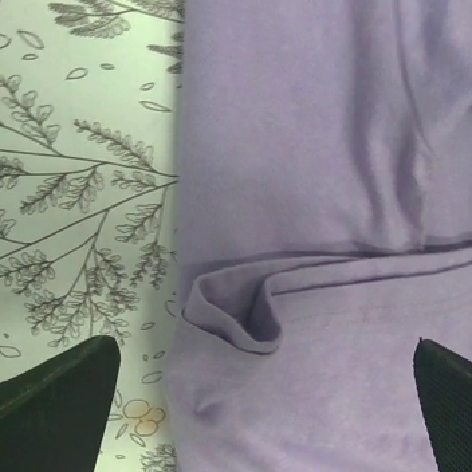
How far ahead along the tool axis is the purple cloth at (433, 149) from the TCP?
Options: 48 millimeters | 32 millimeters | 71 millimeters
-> 71 millimeters
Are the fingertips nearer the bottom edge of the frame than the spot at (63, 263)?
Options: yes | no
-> yes
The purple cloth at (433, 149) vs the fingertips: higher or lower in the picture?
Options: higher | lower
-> higher
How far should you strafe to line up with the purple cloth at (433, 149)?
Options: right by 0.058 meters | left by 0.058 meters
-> right by 0.058 meters
